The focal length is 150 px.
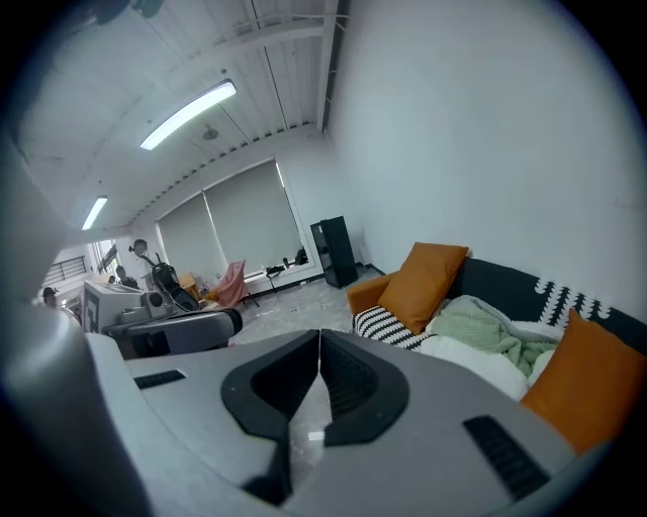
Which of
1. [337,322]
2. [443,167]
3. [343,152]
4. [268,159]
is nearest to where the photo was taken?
[443,167]

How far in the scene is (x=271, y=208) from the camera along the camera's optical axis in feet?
8.908

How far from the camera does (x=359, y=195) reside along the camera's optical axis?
2.103 metres

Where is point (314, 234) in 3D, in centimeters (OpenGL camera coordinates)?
(-13.0, 34.1, -233.3)

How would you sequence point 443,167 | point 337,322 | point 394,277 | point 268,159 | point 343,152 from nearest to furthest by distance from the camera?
point 443,167, point 394,277, point 337,322, point 343,152, point 268,159

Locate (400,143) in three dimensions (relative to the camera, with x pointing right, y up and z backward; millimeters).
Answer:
(578, 845, -918)

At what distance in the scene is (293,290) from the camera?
9.044 feet

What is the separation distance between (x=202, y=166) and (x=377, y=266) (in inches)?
145.49

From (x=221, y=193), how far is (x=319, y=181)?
1.956m

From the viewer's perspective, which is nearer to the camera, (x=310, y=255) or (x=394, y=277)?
(x=394, y=277)

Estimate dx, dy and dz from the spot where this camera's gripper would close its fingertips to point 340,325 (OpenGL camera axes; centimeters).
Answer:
(18.5, -67.6, -142.8)

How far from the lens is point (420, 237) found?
3.705 ft

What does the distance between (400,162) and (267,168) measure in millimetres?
2451

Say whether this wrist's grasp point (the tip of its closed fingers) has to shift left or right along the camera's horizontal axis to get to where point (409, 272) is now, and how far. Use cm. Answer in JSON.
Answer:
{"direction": "right", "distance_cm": 54.0}

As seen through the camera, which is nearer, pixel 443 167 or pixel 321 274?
pixel 443 167

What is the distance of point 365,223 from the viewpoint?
7.486 feet

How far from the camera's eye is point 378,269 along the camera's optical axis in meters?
2.343

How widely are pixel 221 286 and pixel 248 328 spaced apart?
896 mm

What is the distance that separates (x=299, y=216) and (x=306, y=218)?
0.132m

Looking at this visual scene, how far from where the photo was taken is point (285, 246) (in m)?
2.888

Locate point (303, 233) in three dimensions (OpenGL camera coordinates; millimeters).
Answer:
(-354, 420, -2736)

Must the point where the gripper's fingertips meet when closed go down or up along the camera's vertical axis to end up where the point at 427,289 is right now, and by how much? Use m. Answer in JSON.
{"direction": "down", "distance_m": 0.117}

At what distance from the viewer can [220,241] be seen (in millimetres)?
2780

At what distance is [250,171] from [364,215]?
228.6 cm

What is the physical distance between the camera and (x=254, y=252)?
9.435 ft

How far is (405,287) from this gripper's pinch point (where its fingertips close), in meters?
0.895

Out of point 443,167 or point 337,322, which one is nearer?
point 443,167
